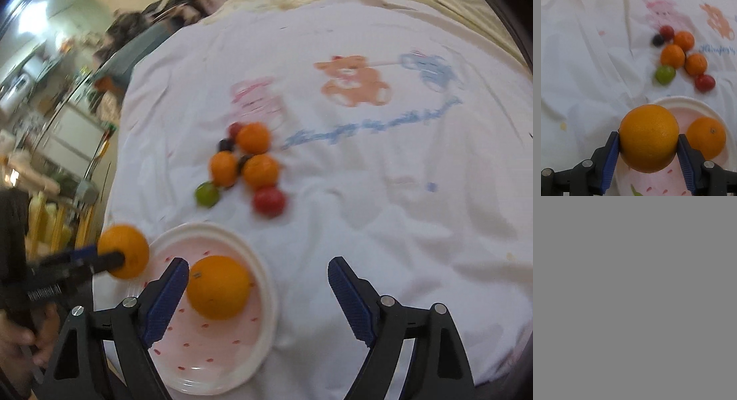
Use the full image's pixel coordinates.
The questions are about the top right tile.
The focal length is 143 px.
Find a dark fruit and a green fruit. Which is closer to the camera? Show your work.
Dark fruit: pixel (658, 40), depth ≈ 25.1 cm
Green fruit: pixel (665, 75), depth ≈ 21.8 cm
Comparison: 21.8 < 25.1
Answer: green fruit
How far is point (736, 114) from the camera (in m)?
0.247
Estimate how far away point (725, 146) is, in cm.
21.2
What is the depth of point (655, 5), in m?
0.290
